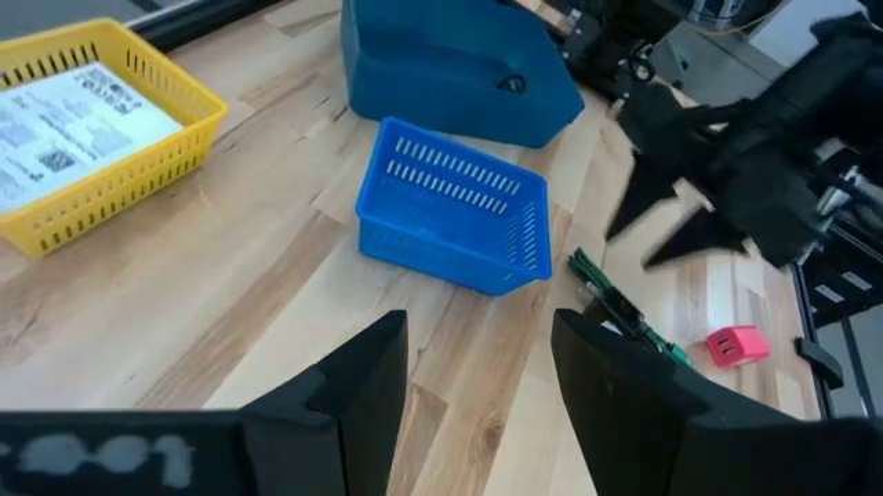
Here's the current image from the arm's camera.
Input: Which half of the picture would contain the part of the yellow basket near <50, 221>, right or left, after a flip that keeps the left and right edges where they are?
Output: left
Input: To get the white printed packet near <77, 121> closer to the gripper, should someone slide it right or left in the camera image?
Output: right
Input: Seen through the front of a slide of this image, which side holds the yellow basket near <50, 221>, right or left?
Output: left
